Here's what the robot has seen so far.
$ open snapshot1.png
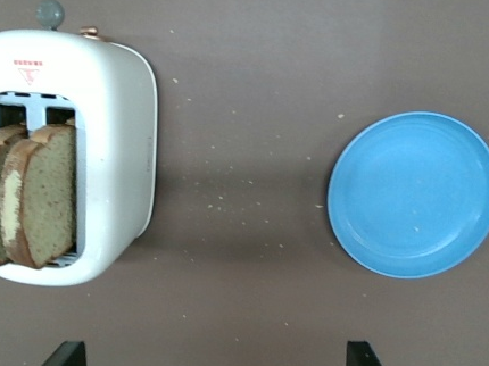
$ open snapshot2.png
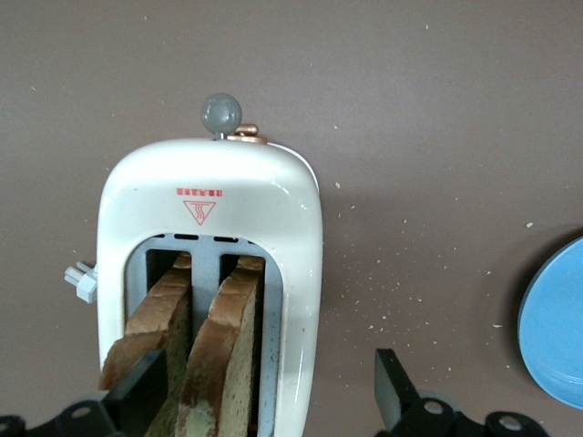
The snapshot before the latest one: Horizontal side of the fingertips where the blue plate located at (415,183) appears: right
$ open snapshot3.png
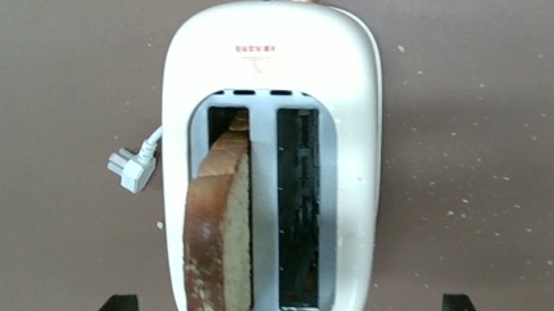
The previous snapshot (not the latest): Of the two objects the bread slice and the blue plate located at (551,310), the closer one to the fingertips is the bread slice.
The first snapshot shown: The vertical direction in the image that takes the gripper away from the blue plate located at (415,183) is down.
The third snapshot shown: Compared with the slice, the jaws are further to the right in the image.
